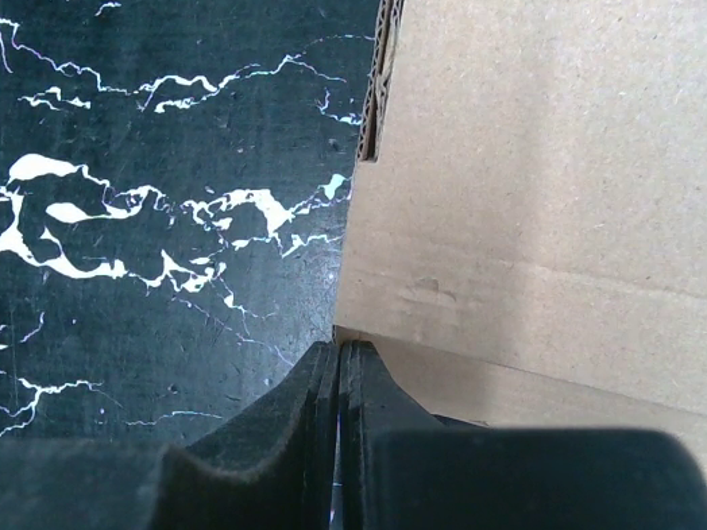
From the fingertips, the distance to the plain brown corrugated-cardboard paper box located at x=574, y=243 comes to 69 millimetres.
